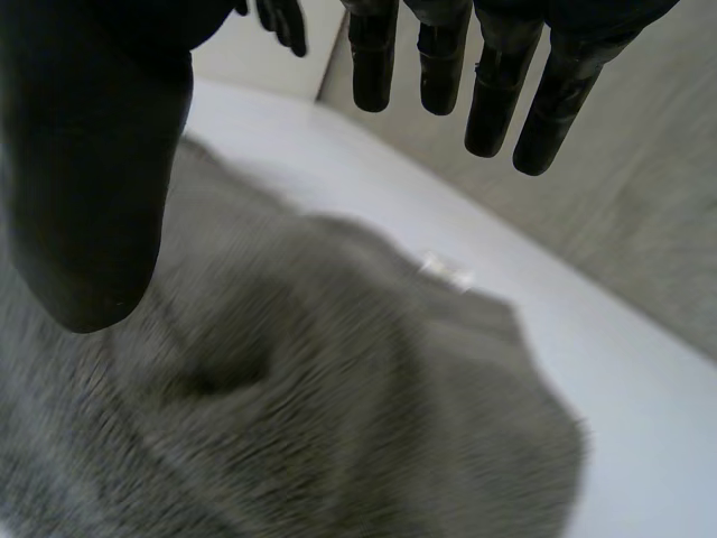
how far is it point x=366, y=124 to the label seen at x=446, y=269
0.461 m.
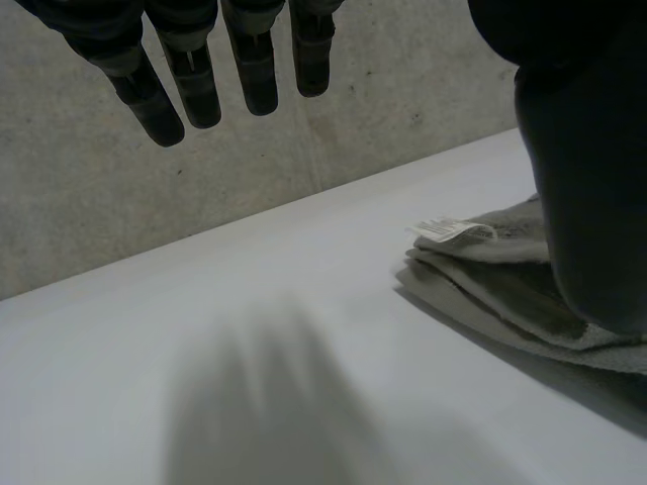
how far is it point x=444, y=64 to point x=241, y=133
0.387 m.
